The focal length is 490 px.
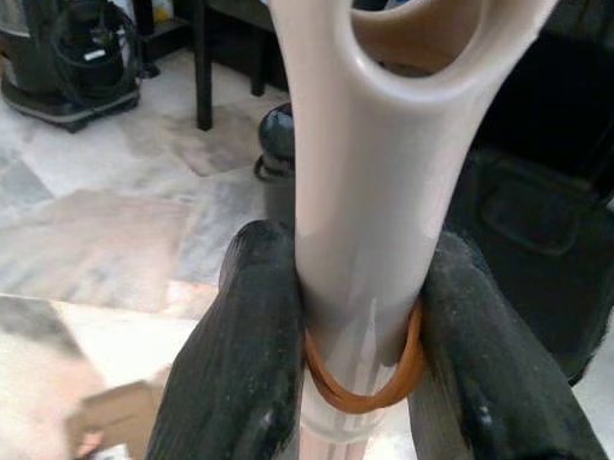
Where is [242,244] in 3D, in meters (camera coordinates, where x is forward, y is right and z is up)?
(0.091, -0.012, -0.003)

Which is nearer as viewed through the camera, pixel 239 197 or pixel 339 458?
pixel 339 458

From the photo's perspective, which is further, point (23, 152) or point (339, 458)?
point (23, 152)

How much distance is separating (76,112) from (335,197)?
133.6 cm

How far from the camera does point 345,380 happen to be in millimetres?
85

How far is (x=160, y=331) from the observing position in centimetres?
92.0

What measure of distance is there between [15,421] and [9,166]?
0.641 metres

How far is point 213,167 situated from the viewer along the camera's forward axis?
1.259m

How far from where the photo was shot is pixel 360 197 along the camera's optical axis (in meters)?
0.063

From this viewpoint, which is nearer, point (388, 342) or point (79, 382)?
point (388, 342)

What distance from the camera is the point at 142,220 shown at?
1101 mm

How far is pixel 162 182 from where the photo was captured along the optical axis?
3.910 ft

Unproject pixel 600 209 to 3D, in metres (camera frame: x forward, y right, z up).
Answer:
(0.965, 0.580, 0.041)

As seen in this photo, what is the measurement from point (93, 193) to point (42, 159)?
18.2 cm

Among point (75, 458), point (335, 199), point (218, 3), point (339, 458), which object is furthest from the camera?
point (218, 3)

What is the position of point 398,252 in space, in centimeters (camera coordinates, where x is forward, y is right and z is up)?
(6.8, 1.3, -0.3)

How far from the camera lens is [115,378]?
0.853 meters

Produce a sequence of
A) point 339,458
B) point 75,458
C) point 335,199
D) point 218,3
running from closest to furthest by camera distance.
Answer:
point 335,199 < point 339,458 < point 75,458 < point 218,3

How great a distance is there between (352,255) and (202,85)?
1290 millimetres

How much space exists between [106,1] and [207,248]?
645 mm

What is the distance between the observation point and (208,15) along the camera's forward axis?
1134 mm

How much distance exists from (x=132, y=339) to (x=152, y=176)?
451mm

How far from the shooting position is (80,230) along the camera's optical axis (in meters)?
1.059
